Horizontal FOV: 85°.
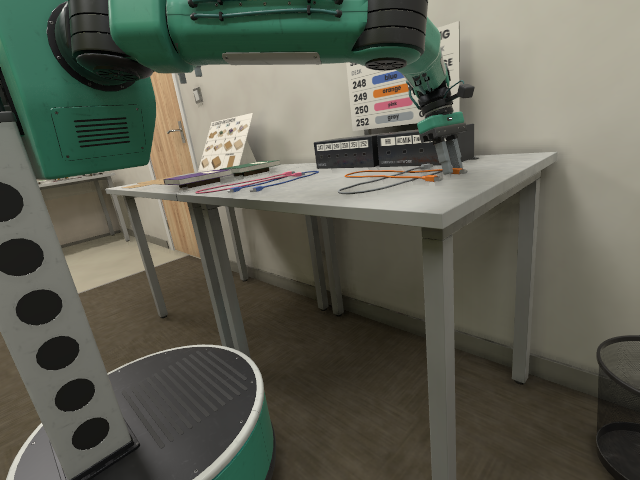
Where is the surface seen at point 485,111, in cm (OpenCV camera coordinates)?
(50.4, -39.1, 105.7)

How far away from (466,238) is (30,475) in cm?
132.9

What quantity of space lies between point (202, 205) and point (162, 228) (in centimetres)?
242.4

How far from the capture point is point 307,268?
6.282 feet

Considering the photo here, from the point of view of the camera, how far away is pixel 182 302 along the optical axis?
2124 millimetres

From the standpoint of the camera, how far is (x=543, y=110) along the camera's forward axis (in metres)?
0.95

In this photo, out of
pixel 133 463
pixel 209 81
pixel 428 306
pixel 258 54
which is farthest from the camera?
pixel 209 81

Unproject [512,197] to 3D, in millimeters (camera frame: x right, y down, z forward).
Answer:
(597, -132, 1076)

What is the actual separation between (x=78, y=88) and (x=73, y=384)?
547 millimetres

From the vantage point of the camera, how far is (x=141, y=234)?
71.32 inches

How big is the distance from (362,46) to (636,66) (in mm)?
783

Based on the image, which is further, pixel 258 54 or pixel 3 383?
pixel 3 383

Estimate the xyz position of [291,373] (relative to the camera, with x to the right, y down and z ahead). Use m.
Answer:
(-0.112, 0.524, 1.360)

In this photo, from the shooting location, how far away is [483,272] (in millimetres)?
1214

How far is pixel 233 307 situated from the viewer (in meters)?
1.27

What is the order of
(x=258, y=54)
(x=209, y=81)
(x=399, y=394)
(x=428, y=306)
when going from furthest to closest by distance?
(x=209, y=81)
(x=399, y=394)
(x=428, y=306)
(x=258, y=54)

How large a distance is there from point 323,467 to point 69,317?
2.462ft

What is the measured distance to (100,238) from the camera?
164.59 inches

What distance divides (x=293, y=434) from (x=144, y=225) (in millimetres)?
3231

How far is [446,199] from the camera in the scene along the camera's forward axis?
58.1 cm

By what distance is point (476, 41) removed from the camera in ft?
3.34

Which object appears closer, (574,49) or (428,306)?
(428,306)

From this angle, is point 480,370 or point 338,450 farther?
point 480,370
